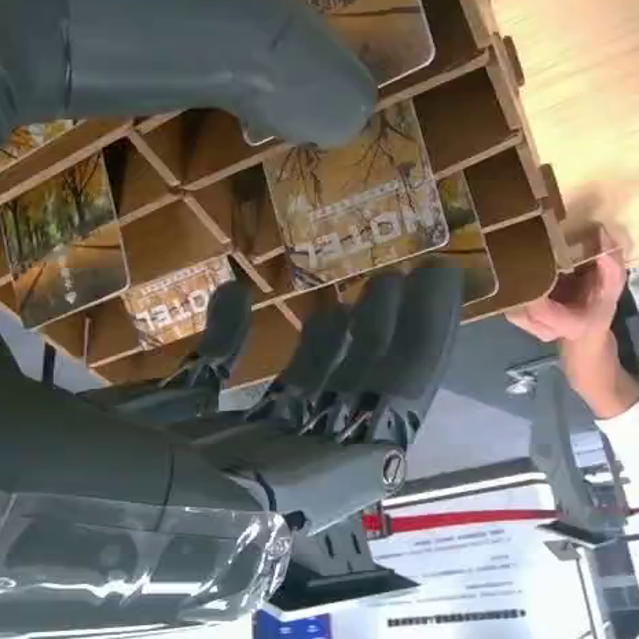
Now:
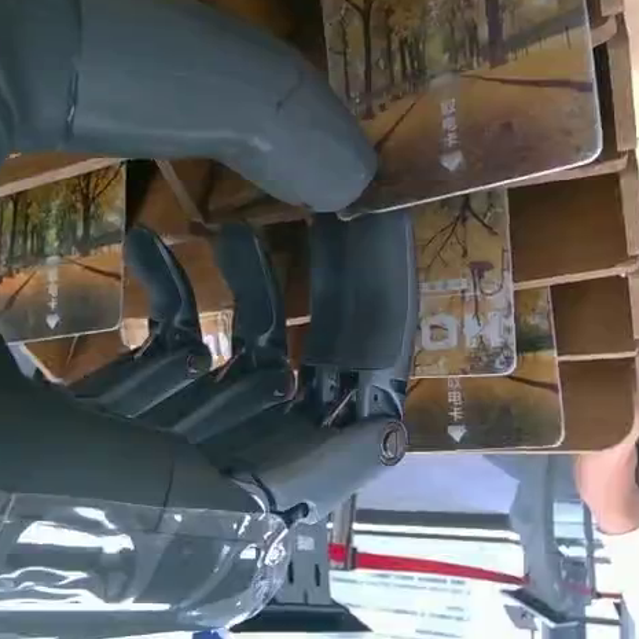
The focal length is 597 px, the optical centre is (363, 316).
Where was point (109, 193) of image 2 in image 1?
[93, 181]
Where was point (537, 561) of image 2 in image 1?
[566, 491]
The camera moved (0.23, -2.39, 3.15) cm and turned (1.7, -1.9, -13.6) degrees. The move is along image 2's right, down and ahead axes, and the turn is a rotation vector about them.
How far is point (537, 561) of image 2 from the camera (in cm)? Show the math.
Match in image 1: (566, 491)
Lens distortion: small
Corrected for the turn = (566, 491) rotated by (-1.7, 1.9, 13.6) degrees = (540, 559)
Disparity in x = 540 - 537 = 3 px, too small to triangulate
Depth by eye: about 307.8 cm
